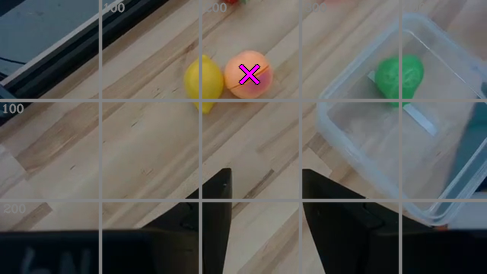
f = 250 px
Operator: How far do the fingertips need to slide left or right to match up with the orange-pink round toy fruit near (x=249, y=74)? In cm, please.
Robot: Left: 0.7 cm.
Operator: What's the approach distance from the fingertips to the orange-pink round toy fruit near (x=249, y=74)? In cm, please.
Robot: 16.7 cm.
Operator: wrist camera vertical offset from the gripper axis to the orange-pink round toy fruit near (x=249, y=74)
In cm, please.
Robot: Up: 3.1 cm.
